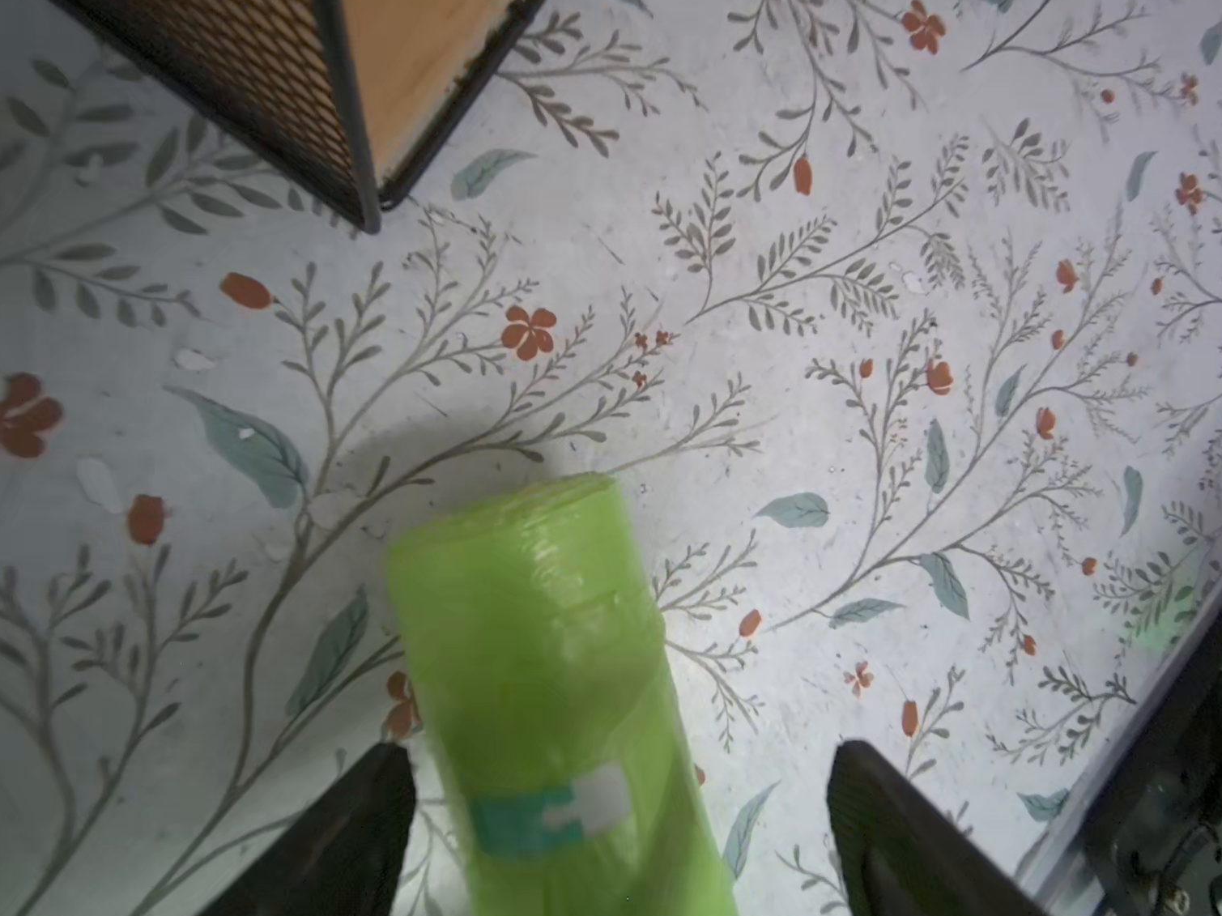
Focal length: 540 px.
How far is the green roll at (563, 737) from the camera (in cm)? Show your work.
Real span: about 4.6 cm
Endpoints: (436, 768), (679, 709)
Span in the image = sqrt((679 - 436)^2 + (768 - 709)^2) = 250 px
Depth = focal length * real span / span in the image = 540 * 4.6 / 250 = 9.9 cm
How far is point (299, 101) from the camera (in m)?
0.10
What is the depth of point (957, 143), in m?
0.20
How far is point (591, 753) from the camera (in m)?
0.09
